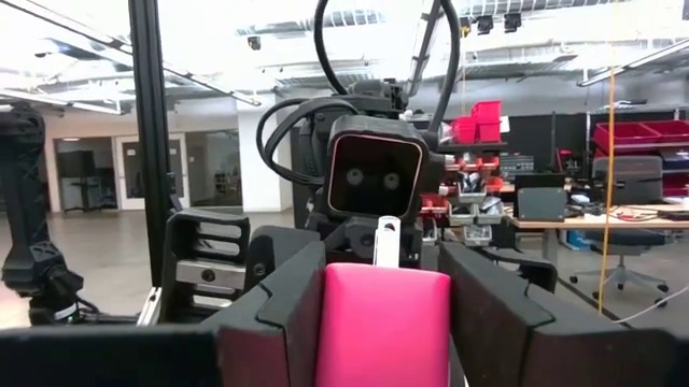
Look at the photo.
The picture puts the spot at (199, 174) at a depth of 5.3 m.
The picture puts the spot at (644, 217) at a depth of 1.9 m.
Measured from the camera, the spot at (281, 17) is 3.8 m away.
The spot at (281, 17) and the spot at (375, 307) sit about 4.3 m from each other.
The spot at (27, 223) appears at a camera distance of 0.6 m.
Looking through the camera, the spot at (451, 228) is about 2.1 m away.
